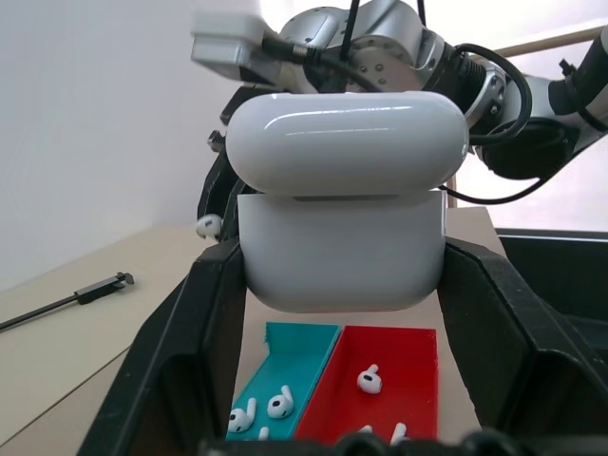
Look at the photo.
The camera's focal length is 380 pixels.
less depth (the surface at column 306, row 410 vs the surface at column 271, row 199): The surface at column 271, row 199
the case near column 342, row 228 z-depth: 3.4 inches
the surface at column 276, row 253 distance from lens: 3.5 inches
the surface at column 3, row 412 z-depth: 12.0 inches
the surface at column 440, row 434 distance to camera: 8.6 inches
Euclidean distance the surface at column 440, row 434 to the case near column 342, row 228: 7.6 inches
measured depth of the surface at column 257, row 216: 3.5 inches
